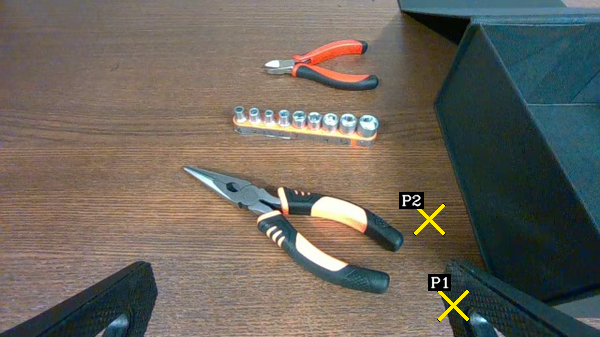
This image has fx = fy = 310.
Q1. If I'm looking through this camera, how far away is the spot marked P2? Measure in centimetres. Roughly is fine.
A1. about 22 centimeters

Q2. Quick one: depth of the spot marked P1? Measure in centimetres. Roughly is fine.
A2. about 9 centimeters

